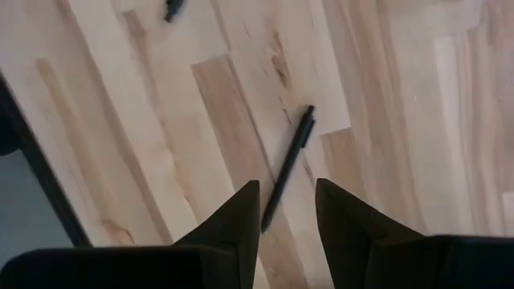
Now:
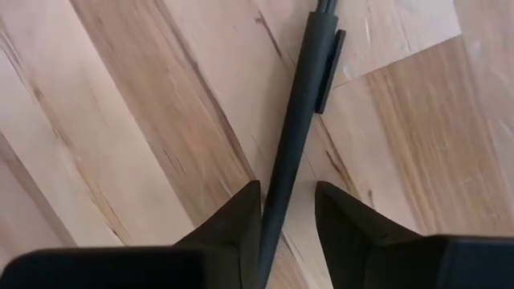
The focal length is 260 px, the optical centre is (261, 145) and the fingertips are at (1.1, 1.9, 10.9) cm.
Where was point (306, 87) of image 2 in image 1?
[300, 138]
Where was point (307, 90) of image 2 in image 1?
[300, 139]
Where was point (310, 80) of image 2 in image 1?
[302, 136]
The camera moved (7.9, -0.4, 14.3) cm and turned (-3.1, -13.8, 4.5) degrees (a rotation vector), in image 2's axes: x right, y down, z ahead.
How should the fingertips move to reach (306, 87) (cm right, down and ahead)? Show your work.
Match in image 1: (300, 138)
Lens distortion: small
Without the rotation = (300, 138) rotated by (3.1, 13.8, -4.5) degrees = (367, 117)
Disparity in x = 367 - 306 = 61 px
Pixels from centre = 367 - 261 = 106 px
Depth = (focal length · move right - pixels from centre · move ahead) / disparity = (260 · 7.9 - 106 · 14.3) / 61 = (2054 - 1515.8) / 61 = 538.2 / 61 = 8.8 cm
Right of the camera = (x - centre x) · depth / focal length = (306 - 261) · 8.8 / 260 = 1.5 cm
Down from the camera = (y - centre y) · depth / focal length = (87 - 145) · 8.8 / 260 = -2.0 cm
Offset = (right, down, depth) - fingertips = (1.5, -2.0, 8.8) - (1.1, 1.9, 10.9) = (0.4, -3.9, -2.1) cm
Between the fingers? no
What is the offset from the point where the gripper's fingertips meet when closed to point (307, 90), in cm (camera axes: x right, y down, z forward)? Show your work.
Match in image 1: (300, 139)
Lens distortion: small
Without the rotation = (300, 139) rotated by (3.1, 13.8, -4.5) degrees = (367, 118)
Disparity in x = 367 - 307 = 60 px
Pixels from centre = 367 - 261 = 106 px
Depth = (focal length · move right - pixels from centre · move ahead) / disparity = (260 · 7.9 - 106 · 14.3) / 60 = (2054 - 1515.8) / 60 = 538.2 / 60 = 9.0 cm
Right of the camera = (x - centre x) · depth / focal length = (307 - 261) · 9.0 / 260 = 1.6 cm
Down from the camera = (y - centre y) · depth / focal length = (90 - 145) · 9.0 / 260 = -1.9 cm
Offset = (right, down, depth) - fingertips = (1.6, -1.9, 9.0) - (1.1, 1.9, 10.9) = (0.5, -3.8, -1.9) cm
Between the fingers? no
